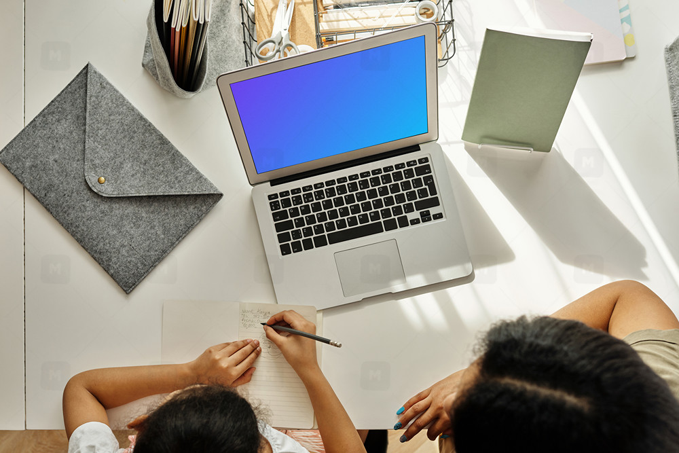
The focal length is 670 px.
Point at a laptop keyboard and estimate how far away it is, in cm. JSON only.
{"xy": [355, 206], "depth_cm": 107.4}
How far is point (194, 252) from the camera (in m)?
1.101
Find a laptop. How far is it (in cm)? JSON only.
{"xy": [350, 168], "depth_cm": 107.8}
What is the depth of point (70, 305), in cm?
109.1
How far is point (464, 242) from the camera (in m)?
1.064
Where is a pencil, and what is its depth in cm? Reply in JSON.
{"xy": [305, 335], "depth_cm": 103.5}
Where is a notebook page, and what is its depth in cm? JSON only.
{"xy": [276, 369], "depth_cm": 105.9}
